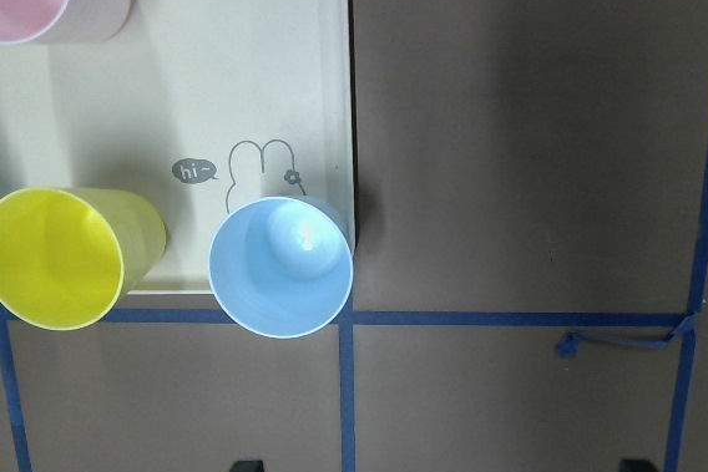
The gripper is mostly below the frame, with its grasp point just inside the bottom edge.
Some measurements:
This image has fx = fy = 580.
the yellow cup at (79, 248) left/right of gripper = Left.
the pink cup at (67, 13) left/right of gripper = Left.
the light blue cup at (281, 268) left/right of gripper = Left.
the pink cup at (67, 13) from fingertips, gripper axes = Left: 17 cm, then up: 16 cm, then forward: 13 cm.
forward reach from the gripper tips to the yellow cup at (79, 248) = 21 cm.
